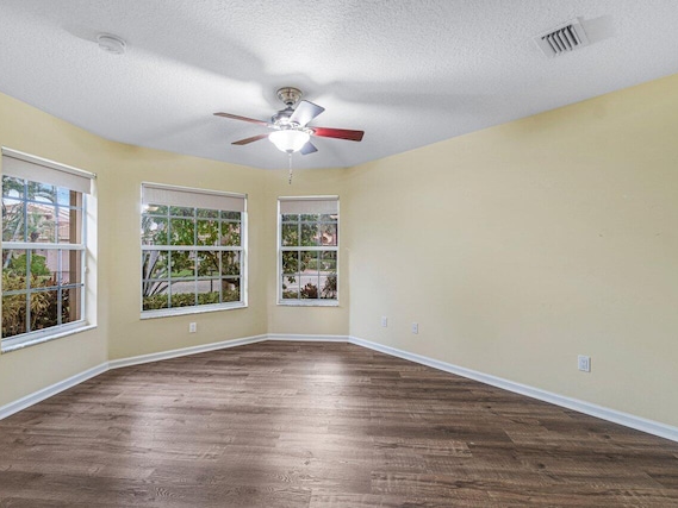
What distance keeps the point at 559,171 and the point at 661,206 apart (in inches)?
28.2

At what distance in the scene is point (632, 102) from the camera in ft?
8.37

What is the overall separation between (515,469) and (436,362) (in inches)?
70.9

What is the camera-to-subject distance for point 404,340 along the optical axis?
4.19 m

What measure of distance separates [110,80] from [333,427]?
115 inches

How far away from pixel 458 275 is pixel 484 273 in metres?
0.28

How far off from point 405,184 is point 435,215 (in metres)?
0.57

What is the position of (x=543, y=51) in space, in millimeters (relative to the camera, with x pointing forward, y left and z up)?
(2076, -1221, 1209)

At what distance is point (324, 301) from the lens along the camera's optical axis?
4.95 meters

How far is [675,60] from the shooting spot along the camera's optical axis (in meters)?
2.21

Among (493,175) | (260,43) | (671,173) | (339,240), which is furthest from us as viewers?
(339,240)

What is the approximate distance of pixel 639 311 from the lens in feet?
8.31

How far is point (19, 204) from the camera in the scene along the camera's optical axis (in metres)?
2.79

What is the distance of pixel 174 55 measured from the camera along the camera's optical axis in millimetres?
2052

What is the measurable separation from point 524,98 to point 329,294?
331 centimetres

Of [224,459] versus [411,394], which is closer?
[224,459]

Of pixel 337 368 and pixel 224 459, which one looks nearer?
pixel 224 459

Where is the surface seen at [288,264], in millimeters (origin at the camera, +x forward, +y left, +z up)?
(4976, 734, -155)

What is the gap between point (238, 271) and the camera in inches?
187

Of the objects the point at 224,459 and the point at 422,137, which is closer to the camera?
the point at 224,459

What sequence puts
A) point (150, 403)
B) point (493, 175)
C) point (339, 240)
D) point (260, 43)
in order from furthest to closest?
point (339, 240)
point (493, 175)
point (150, 403)
point (260, 43)

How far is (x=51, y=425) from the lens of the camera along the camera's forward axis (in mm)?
2442

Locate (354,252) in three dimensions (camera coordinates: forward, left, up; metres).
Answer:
(4.78, -0.21, 0.02)
